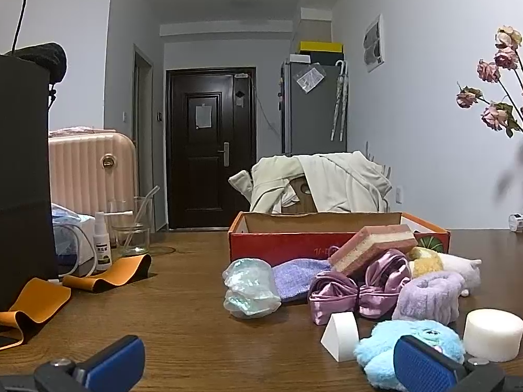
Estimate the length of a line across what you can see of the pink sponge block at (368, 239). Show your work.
Real span ≈ 3.6 cm
Endpoints: (363, 228), (376, 257)
Apparent span = sqrt((376 - 363)^2 + (257 - 228)^2) = 32 px
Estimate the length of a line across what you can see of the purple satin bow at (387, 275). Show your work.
Real span ≈ 8.1 cm
Endpoints: (363, 316), (401, 253)
Apparent span = sqrt((401 - 363)^2 + (316 - 253)^2) = 74 px
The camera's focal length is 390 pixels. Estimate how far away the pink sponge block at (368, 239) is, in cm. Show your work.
Distance = focal length * real span / apparent span = 390 * 3.6 / 32 = 43.9 cm
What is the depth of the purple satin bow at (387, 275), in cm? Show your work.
Distance = focal length * real span / apparent span = 390 * 8.1 / 74 = 42.7 cm
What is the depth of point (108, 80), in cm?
273.4
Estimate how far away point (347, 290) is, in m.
0.425
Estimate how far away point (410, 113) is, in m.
1.957
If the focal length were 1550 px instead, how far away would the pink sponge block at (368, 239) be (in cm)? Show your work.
Distance = focal length * real span / apparent span = 1550 * 3.6 / 32 = 174.4 cm
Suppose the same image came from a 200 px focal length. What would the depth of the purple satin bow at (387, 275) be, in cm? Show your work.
Distance = focal length * real span / apparent span = 200 * 8.1 / 74 = 21.9 cm
